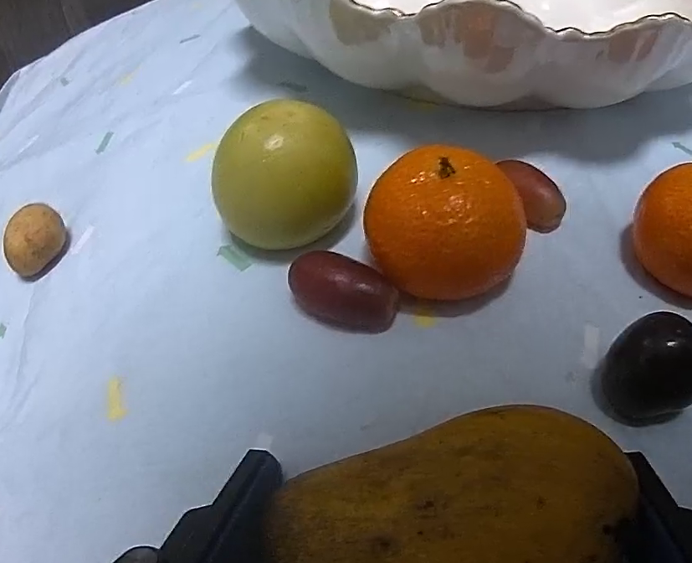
From the spot at (x=4, y=340), how far is the dark plum at (x=656, y=368)? Answer in m. Reply in plain English. Looks like 0.208 meters.
Judging from the image, how far is the yellow mango at (x=451, y=534) from the white scalloped bowl at (x=493, y=48)? Answer in m. Reply in plain English. It's about 0.137 meters.
Distance of the green apple at (x=284, y=173) from the lens? Answer in m. Reply in plain English. I'd estimate 0.146 meters.
For this image, determine the depth of the white scalloped bowl at (x=493, y=48). Answer in m. Reply in plain English. It's 0.145 meters away.
Can you tell me whether the dark plum at (x=656, y=368) or the yellow mango at (x=451, y=534) is closer to the camera? Reply in plain English. The yellow mango, it seems.
Please compare the spot at (x=105, y=455) and the spot at (x=678, y=93) and say which is nearer to the camera. Reply in plain English. The spot at (x=105, y=455) sits closer.
